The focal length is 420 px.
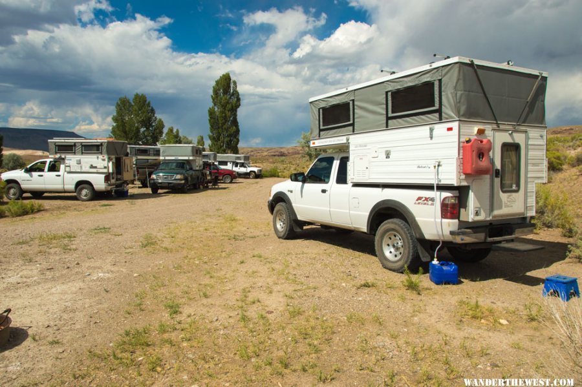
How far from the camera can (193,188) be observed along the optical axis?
2683 centimetres

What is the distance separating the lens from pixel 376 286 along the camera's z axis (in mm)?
6227

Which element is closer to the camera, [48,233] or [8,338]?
[8,338]

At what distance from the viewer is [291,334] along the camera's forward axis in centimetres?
462

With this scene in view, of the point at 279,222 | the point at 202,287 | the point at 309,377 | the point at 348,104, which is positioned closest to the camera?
the point at 309,377

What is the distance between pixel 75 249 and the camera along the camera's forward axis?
8664 mm

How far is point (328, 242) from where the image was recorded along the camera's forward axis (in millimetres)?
9414

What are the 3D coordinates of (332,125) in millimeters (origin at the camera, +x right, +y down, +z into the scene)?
(818, -1365, 8461)

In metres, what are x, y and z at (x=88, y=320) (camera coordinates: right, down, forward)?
(-2.41, 1.52, 5.07)

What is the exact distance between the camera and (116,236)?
33.7 ft

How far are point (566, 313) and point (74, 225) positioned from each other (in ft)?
39.2

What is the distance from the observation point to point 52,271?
23.3 feet

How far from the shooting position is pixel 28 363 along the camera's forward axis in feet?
13.3

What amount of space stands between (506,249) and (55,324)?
20.6ft

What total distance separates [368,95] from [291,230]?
11.6 ft

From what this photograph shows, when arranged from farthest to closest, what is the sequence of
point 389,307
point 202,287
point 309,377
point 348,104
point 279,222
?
point 279,222 → point 348,104 → point 202,287 → point 389,307 → point 309,377

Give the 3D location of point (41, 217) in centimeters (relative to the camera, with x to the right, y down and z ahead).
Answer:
(-822, 79, 1397)

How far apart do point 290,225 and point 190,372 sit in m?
5.77

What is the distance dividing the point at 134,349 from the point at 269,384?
1.57 meters

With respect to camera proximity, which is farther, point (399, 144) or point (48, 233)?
point (48, 233)

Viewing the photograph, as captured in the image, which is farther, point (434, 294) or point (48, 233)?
point (48, 233)

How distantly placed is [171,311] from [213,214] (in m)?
9.19

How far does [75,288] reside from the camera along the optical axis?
6.21 metres
